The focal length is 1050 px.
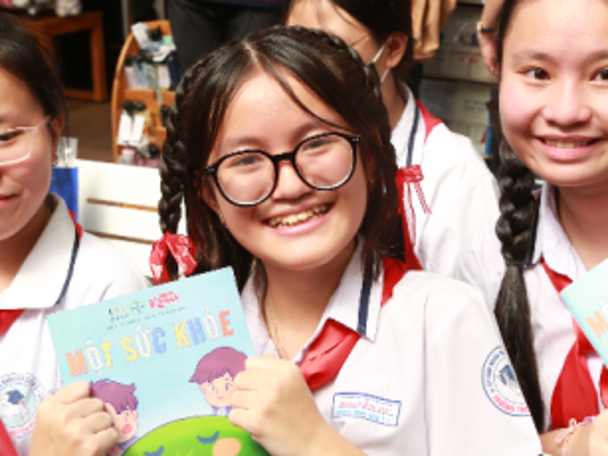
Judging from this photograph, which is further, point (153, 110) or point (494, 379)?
point (153, 110)

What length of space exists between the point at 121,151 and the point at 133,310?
9.90 ft

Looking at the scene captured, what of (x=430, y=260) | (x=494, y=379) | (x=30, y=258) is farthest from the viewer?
(x=430, y=260)

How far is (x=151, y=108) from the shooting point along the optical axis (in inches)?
156

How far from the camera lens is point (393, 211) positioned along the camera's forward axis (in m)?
1.35

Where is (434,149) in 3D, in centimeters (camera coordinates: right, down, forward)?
(25, -15, 202)

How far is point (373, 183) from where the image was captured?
132 cm

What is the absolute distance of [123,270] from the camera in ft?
5.27

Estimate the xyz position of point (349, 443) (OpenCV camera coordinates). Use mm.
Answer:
(49, 232, 1137)

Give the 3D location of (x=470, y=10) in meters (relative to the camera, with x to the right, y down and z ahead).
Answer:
(0.67, -0.87, 4.24)

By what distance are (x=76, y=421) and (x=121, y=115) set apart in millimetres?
3013

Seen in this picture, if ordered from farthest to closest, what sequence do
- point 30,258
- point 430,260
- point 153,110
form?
point 153,110 → point 430,260 → point 30,258

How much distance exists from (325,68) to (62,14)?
471 cm

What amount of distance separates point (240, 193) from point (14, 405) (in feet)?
1.71

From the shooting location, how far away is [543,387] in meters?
1.42

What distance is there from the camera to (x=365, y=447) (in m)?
1.20

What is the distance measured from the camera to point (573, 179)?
1.36 m

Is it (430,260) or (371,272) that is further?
(430,260)

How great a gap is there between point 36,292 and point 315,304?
0.46 m

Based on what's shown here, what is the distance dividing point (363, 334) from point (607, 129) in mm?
411

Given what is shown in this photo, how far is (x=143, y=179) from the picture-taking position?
213cm

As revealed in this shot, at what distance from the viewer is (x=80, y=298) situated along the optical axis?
1.56 meters

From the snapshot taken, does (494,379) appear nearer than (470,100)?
Yes
